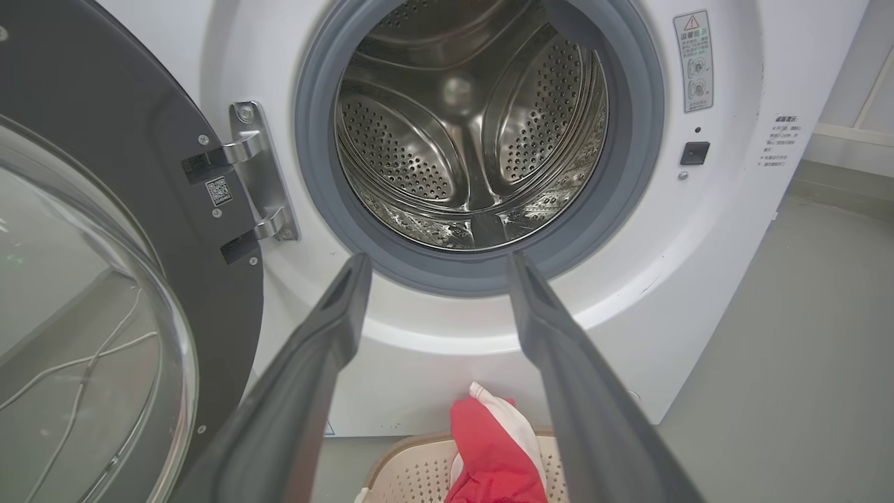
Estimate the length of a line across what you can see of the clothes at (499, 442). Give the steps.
True size ≈ 10.6 cm
Opposite edges: (455, 442), (538, 442)
Size in pixels = 538 − 455 = 83 px
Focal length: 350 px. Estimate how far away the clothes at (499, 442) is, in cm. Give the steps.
Distance = focal length × true size ÷ size in pixels = 350 × 10.6 ÷ 83 = 44.7 cm
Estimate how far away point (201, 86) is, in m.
0.28
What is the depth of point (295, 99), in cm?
29.9
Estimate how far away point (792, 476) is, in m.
0.49
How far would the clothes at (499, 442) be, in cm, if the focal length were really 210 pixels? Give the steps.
Distance = focal length × true size ÷ size in pixels = 210 × 10.6 ÷ 83 = 26.8 cm
